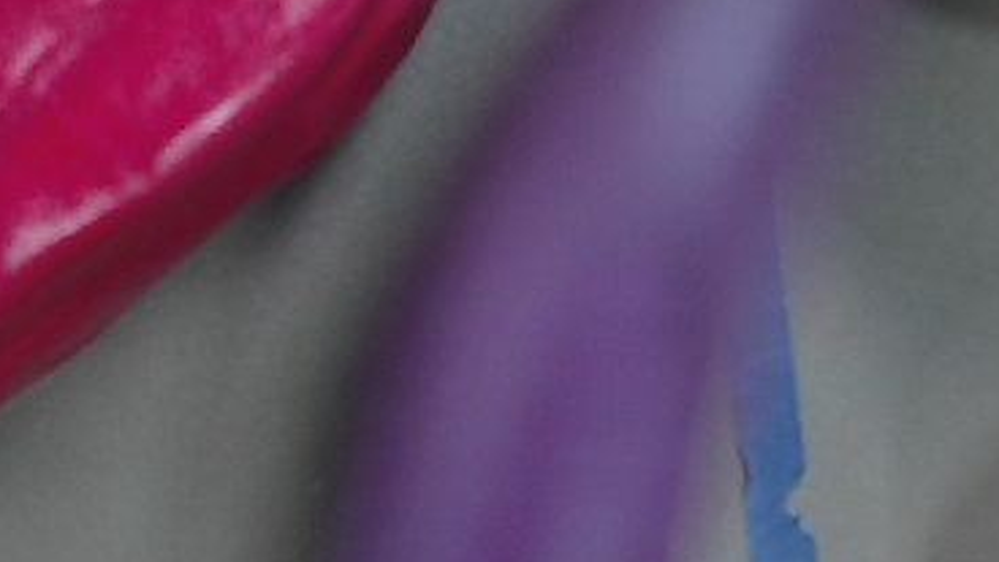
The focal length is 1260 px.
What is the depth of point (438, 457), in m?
0.149
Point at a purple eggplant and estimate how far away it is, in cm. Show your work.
Location: (514, 492)
Opposite edges: (403, 304), (705, 404)
Span in the image = √((705 - 403)² + (404 - 304)²) = 318 px
Physical span ≈ 4.0 cm
Distance = focal length × physical span / span in the image = 1260 × 4.0 / 318 = 15.8 cm
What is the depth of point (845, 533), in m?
0.174
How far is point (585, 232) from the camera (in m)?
0.153
